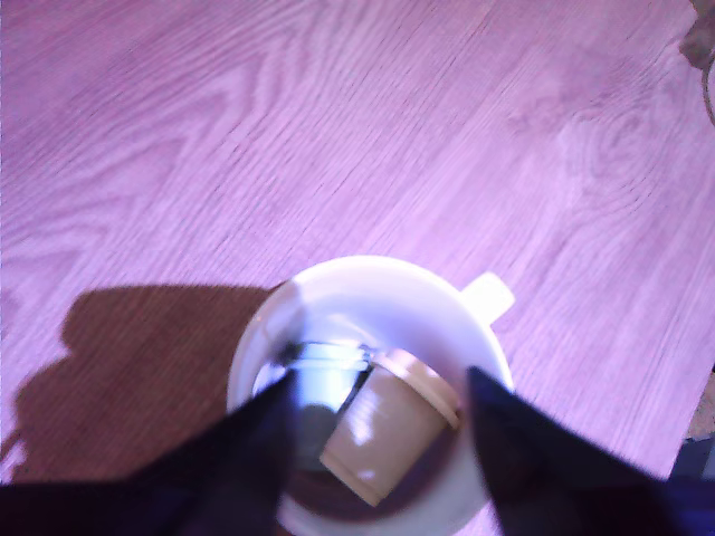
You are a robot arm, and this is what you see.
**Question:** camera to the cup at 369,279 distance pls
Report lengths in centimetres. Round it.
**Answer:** About 16 cm.

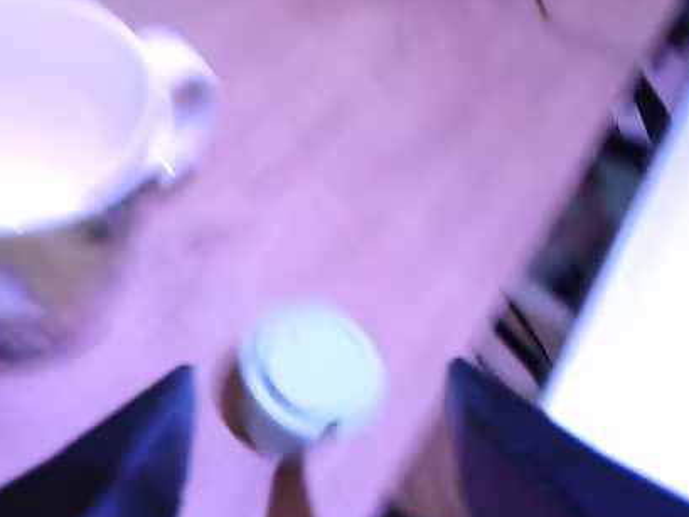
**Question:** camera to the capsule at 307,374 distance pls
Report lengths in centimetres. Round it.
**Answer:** About 19 cm.

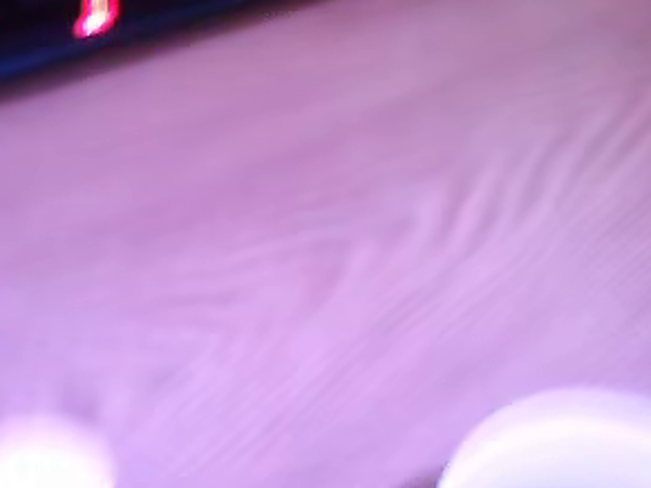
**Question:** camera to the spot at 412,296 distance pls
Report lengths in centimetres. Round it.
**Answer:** About 35 cm.

